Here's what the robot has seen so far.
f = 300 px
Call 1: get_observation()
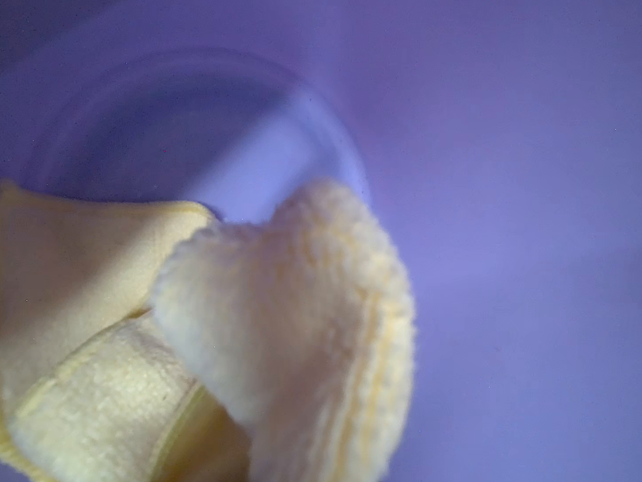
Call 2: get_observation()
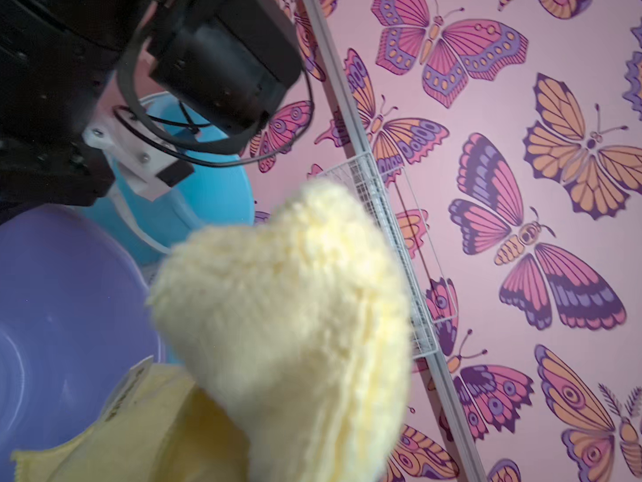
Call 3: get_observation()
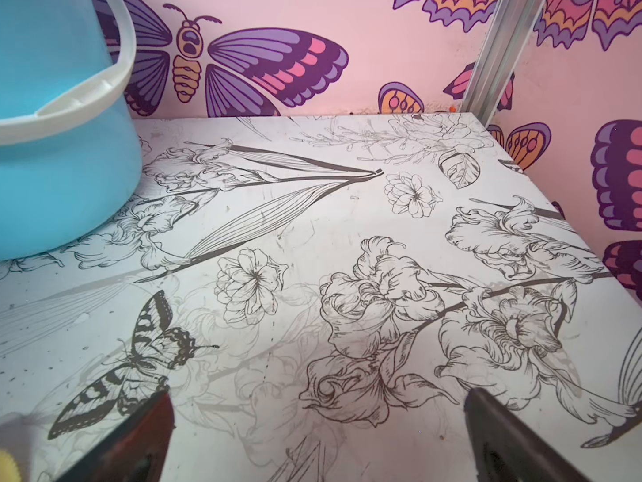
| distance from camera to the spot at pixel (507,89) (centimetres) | 40.2 |
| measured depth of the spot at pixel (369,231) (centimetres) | 26.7 |
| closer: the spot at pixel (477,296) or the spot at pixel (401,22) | spot at pixel (477,296) |
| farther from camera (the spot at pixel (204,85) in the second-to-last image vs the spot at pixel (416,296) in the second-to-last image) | spot at pixel (416,296) in the second-to-last image |
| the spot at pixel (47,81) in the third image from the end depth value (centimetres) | 11.5 |
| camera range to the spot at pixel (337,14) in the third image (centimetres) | 35.4 |
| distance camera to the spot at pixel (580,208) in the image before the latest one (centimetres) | 49.6 |
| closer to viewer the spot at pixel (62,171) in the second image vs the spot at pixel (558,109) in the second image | spot at pixel (62,171) in the second image |
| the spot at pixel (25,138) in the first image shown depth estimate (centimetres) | 11.9 |
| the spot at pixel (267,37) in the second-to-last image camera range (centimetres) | 14.4 |
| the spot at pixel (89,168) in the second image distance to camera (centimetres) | 16.4 |
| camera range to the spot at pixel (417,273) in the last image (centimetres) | 23.9 |
